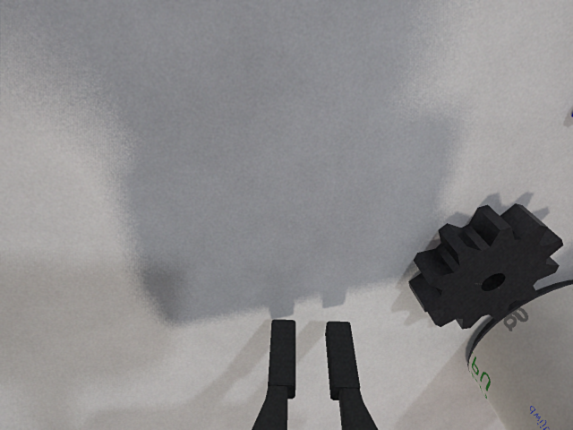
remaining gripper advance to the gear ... 0.6 cm.
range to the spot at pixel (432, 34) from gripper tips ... 9.5 cm.
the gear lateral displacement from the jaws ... Right: 5.3 cm.
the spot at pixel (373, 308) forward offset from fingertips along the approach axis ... 1.3 cm.
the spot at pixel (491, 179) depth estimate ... 12.1 cm.
